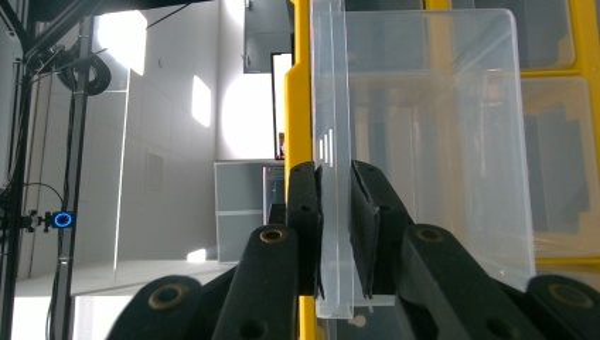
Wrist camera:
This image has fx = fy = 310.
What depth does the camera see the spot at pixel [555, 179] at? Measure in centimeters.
19.2 cm
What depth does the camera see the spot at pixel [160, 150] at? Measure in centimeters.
295.9 cm
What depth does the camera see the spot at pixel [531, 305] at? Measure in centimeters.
5.8 cm
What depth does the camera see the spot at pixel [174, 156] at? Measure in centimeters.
316.5 cm
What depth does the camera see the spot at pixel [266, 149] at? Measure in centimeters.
401.2 cm
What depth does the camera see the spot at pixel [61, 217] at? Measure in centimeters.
125.5 cm
